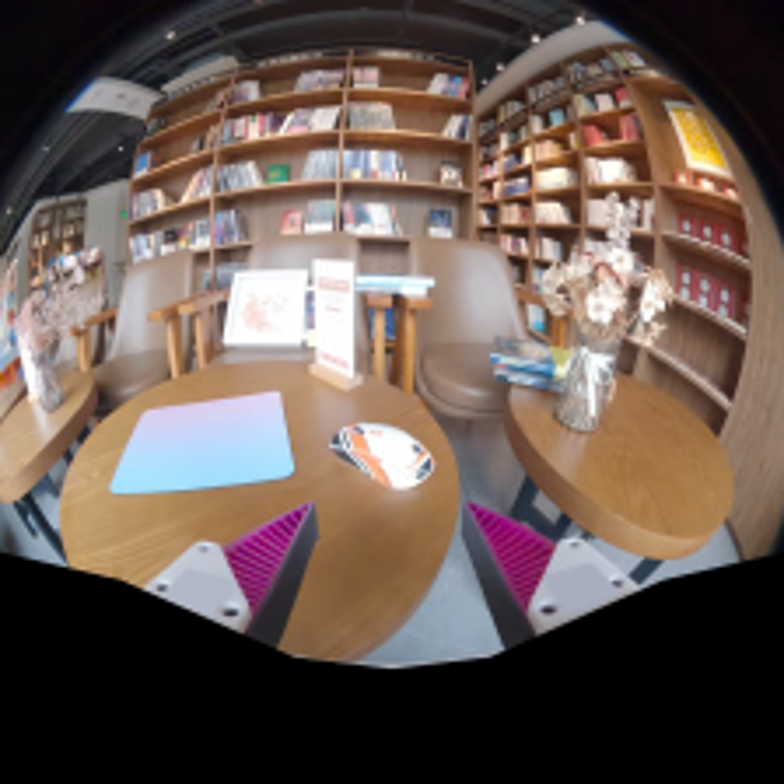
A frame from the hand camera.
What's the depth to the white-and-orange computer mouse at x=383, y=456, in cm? The white-and-orange computer mouse at x=383, y=456 sits about 32.5 cm away.
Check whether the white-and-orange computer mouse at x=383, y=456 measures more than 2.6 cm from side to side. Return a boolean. True
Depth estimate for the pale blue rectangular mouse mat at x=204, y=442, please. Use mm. Close to 351 mm.
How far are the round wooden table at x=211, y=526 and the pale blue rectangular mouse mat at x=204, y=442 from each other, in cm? roughly 14.6 cm
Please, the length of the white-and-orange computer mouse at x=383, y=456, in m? Around 0.105 m, longest side.
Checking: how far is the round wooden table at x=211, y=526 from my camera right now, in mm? Maybe 242 mm.
